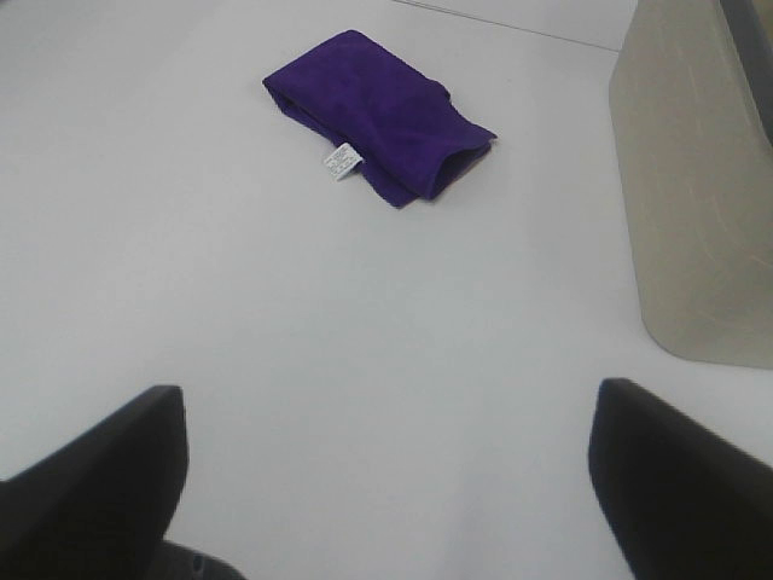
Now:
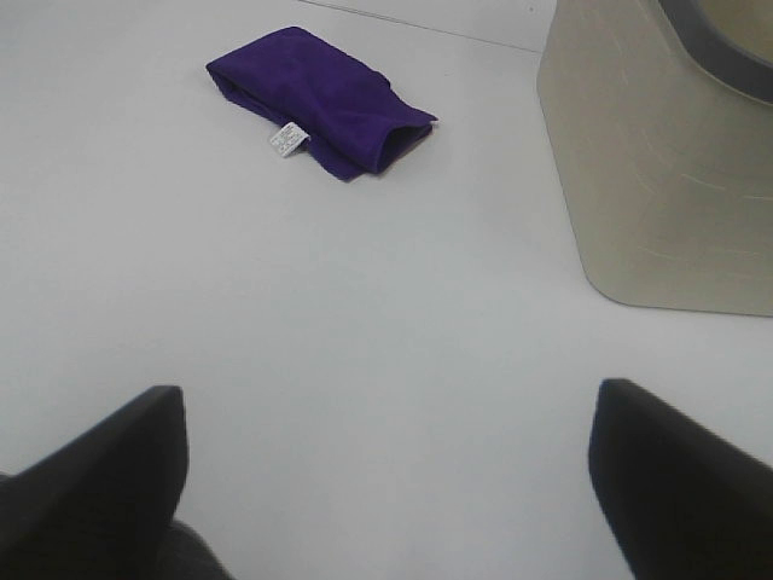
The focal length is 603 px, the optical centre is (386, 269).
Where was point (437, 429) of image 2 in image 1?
[473, 489]
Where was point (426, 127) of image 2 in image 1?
[485, 146]
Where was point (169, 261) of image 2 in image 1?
[222, 296]
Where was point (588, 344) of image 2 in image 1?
hidden
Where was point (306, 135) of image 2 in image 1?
[360, 159]
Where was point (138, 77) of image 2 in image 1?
[197, 90]
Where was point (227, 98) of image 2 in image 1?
[283, 112]
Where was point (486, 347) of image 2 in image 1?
[529, 400]
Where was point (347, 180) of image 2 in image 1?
[399, 206]
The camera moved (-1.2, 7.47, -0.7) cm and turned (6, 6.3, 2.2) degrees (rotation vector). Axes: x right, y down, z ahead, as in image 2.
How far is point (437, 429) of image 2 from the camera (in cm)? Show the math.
Match in image 1: (473, 489)
Lens distortion: small
Corrected for the turn = (473, 489) rotated by (-6, -6.3, -2.2) degrees = (418, 558)
Shift in y = 558 - 429 = 129 px
Pixels from centre = 558 - 269 = 289 px
Depth = (focal length * move down - pixels from centre * move ahead) / shift = (603 * 7.47 - 289 * (-0.7)) / 129 = (4504.41 - (-202.3)) / 129 = 4706.71 / 129 = 36.5 cm
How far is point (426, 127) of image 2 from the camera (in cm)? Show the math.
Match in image 1: (485, 146)
Lens distortion: small
Corrected for the turn = (485, 146) rotated by (-6, -6.3, -2.2) degrees = (413, 209)
Shift in y = 209 - 127 = 82 px
Pixels from centre = 209 - 269 = -60 px
Depth = (focal length * move down - pixels from centre * move ahead) / shift = (603 * 7.47 - (-60) * (-0.7)) / 82 = (4504.41 - 42) / 82 = 4462.41 / 82 = 54.4 cm
